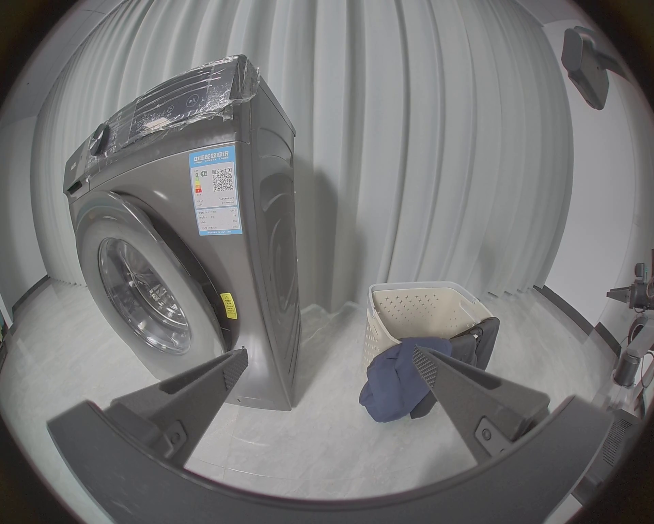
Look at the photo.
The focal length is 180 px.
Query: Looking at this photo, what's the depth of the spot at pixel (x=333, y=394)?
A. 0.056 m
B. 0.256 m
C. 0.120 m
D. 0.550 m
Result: D
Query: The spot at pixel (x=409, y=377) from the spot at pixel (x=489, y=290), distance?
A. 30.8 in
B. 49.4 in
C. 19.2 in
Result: B
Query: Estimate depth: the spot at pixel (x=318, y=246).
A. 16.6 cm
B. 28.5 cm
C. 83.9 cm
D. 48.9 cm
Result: C
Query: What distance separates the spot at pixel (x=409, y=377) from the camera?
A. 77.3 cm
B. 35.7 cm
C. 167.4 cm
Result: B
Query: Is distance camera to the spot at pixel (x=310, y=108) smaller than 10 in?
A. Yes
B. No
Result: B
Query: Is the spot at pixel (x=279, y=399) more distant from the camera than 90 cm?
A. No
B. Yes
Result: A
